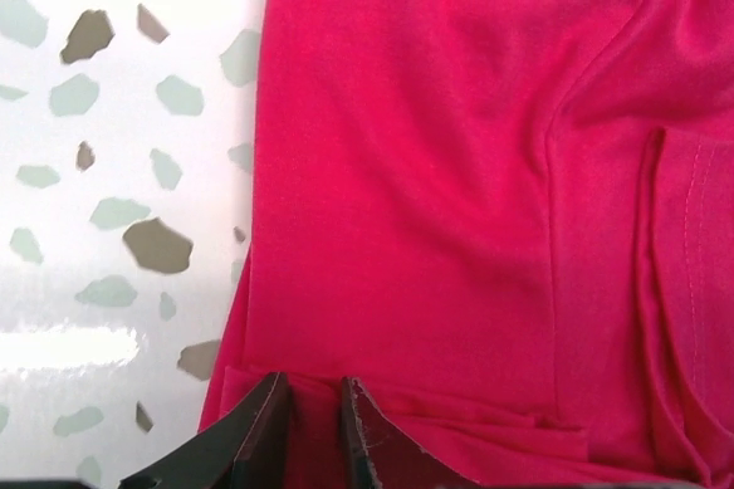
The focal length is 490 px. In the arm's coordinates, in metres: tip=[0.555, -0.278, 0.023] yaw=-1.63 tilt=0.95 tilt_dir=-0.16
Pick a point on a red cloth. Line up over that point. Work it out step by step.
Red cloth: pixel (495, 181)
Going straight down, the gripper lands at: (309, 384)
Error right in the picture ≈ 0.062 m
Error up in the picture ≈ 0.069 m
Picture right, in the arm's axes = (cos(yaw), sin(yaw)) = (cos(-1.63), sin(-1.63)) = (-0.059, -0.998)
Picture up, in the arm's axes = (-sin(yaw), cos(yaw)) = (0.998, -0.059)
Move = error right × picture right + error up × picture up = 0.062 × (-0.059, -0.998) + 0.069 × (0.998, -0.059) = (0.065, -0.066) m
Target = tip + move = (0.555, -0.278) + (0.065, -0.066) = (0.620, -0.344) m
Length of the move = √(0.065² + (-0.066)²) = 0.093 m
Already lined up (within 0.02 m)? 0.093 ≥ 0.02, so no
